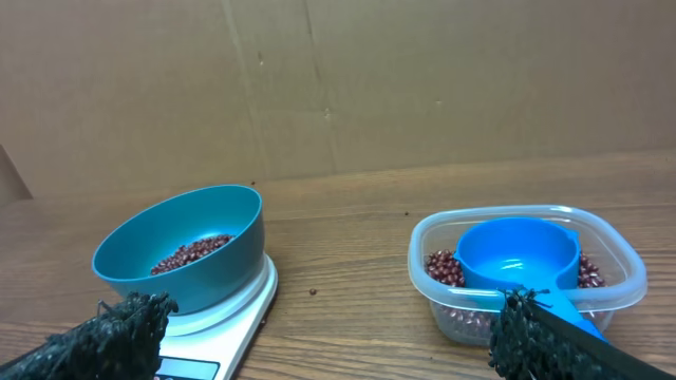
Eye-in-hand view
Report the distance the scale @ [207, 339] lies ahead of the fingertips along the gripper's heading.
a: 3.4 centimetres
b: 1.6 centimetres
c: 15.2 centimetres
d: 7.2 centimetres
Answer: c
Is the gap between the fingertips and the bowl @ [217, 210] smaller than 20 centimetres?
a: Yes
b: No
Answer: b
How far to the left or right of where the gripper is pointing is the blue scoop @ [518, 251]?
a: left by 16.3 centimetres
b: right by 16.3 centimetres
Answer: b
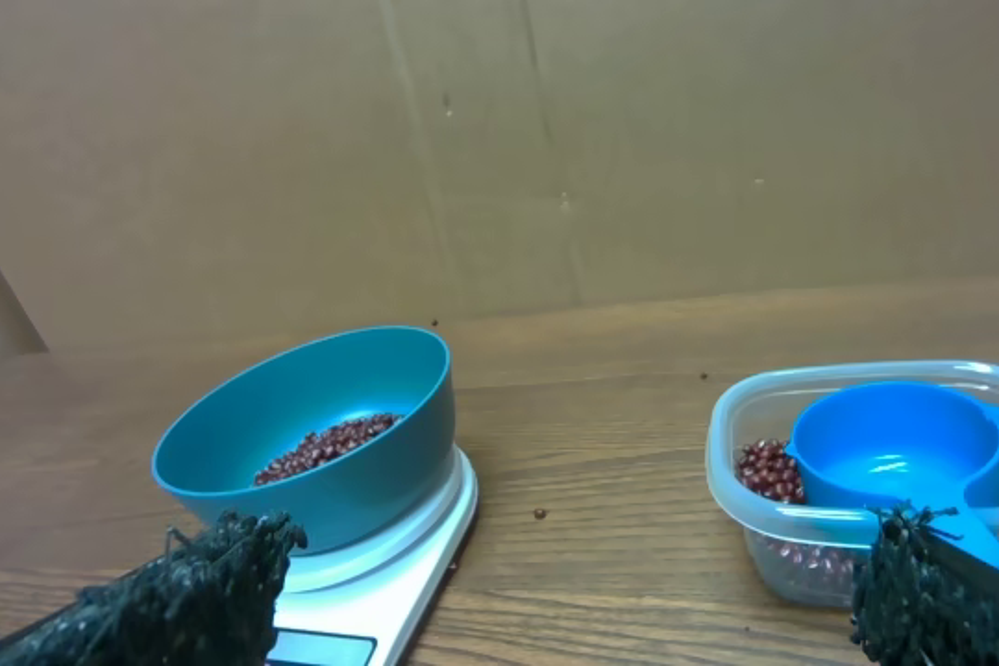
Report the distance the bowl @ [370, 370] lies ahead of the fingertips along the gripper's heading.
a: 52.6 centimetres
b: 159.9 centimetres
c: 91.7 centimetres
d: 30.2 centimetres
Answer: d
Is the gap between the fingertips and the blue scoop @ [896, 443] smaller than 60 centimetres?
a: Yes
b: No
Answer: a
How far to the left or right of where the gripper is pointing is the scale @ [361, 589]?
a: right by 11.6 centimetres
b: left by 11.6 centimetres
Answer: b
